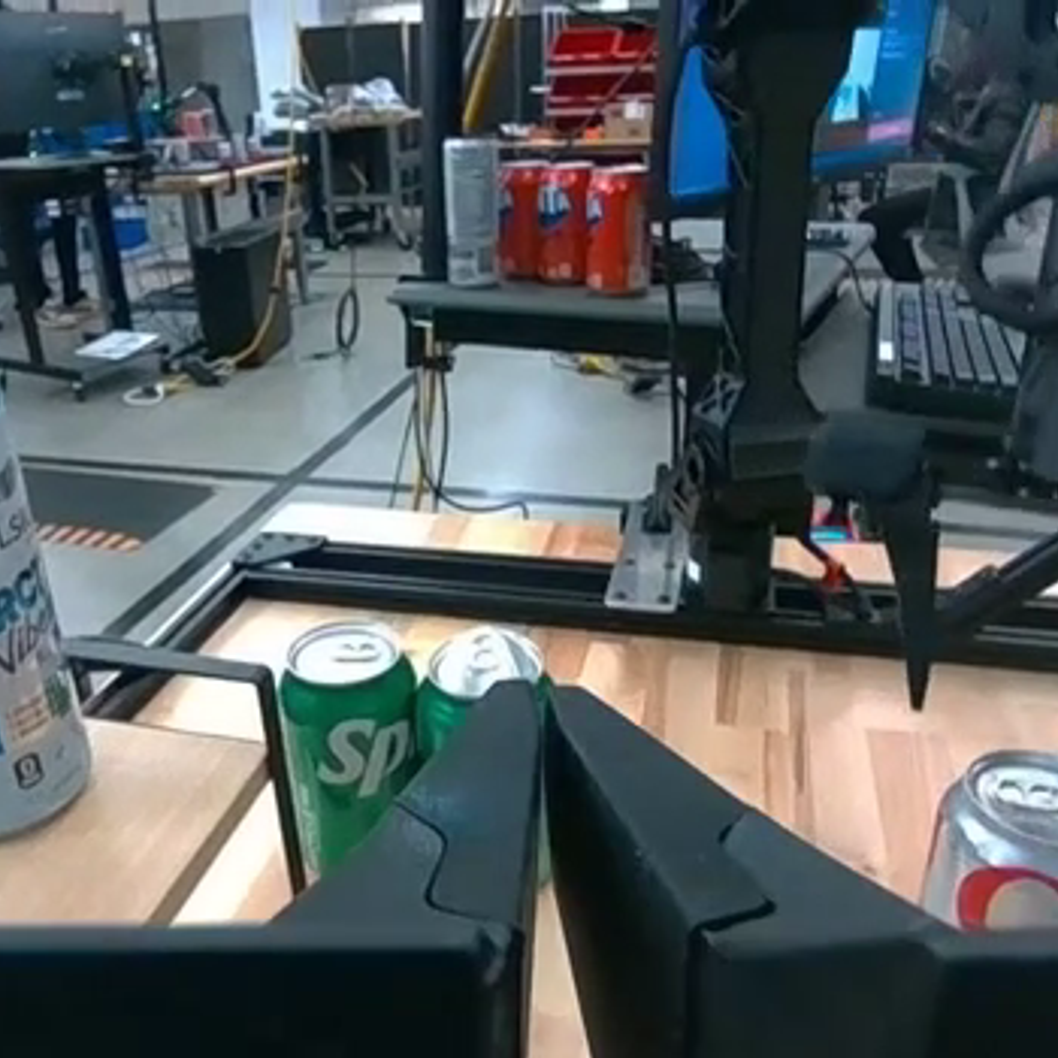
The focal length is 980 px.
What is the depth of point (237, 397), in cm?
405.6
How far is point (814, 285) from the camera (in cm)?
107.5
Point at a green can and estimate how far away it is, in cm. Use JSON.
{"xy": [352, 675], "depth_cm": 43.8}
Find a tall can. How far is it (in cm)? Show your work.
Location: (473, 155)
Endpoints: (473, 140), (473, 285)
Size in pixels = 285 - 140 = 145 px
True size ~ 15.1 cm
Depth = focal length * true size / size in pixels = 980 * 15.1 / 145 = 102.1 cm
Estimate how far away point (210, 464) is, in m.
3.377
